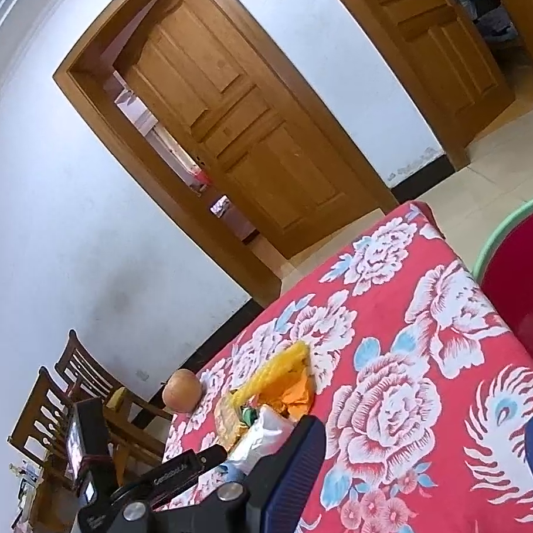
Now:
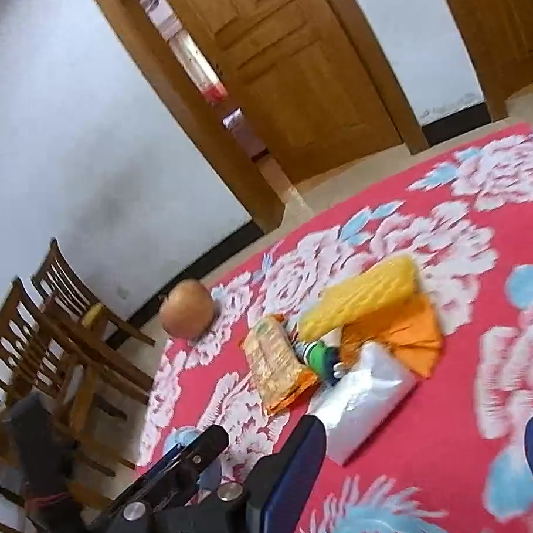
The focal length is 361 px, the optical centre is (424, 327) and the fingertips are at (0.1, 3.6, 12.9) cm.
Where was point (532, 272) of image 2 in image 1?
[371, 342]
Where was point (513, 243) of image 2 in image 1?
[366, 321]
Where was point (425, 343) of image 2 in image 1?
[300, 400]
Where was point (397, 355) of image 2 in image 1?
[288, 410]
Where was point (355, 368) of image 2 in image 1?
[256, 424]
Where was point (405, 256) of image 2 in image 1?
[306, 340]
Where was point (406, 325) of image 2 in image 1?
[290, 390]
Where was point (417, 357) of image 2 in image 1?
[298, 410]
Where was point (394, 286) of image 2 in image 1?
[278, 367]
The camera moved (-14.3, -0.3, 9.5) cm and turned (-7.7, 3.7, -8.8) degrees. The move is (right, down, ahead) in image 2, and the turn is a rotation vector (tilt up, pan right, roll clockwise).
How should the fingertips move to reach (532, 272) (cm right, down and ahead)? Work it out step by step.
In image 1: (371, 342)
Lens distortion: small
Corrected for the turn = (371, 342) rotated by (7.7, -3.7, 8.8) degrees = (349, 283)
Disparity in x = 349 − 532 = -183 px
Pixels from centre = 349 − 424 = -75 px
Depth = (focal length × move right − pixels from centre × move ahead) / disparity = (361 × (-14.3) − (-75) × 9.5) / (-183) = (-5162.3 − (-712.5)) / (-183) = -4449.8 / (-183) = 24.3 cm
Right of the camera ≈ 7.5 cm
Down from the camera ≈ -3.9 cm
From the fingertips = (right, down, depth) − fingertips = (7.5, -3.9, 24.3) − (0.1, 3.6, 12.9) = (7.4, -7.5, 11.4) cm
Between the fingers? no
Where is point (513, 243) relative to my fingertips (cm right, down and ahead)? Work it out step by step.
In image 1: (366, 321)
Lens distortion: small
Corrected for the turn = (366, 321) rotated by (7.7, -3.7, 8.8) degrees = (346, 261)
Disparity in x = 346 − 513 = -167 px
Pixels from centre = 346 − 424 = -78 px
Depth = (focal length × move right − pixels from centre × move ahead) / disparity = (361 × (-14.3) − (-78) × 9.5) / (-167) = (-5162.3 − (-741)) / (-167) = -4421.3 / (-167) = 26.5 cm
Right of the camera ≈ 6.8 cm
Down from the camera ≈ -6.4 cm
From the fingertips = (right, down, depth) − fingertips = (6.8, -6.4, 26.5) − (0.1, 3.6, 12.9) = (6.7, -10.0, 13.6) cm
Between the fingers? no
